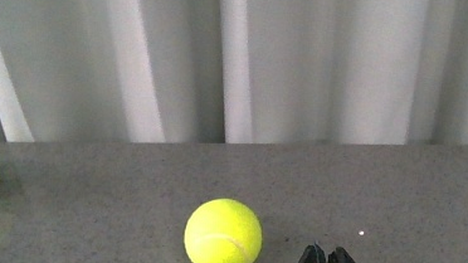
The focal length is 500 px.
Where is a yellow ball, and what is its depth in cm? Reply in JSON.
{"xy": [224, 230], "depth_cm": 41.6}
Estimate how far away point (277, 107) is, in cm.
62.7
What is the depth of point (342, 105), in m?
0.645
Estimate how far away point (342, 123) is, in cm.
65.9
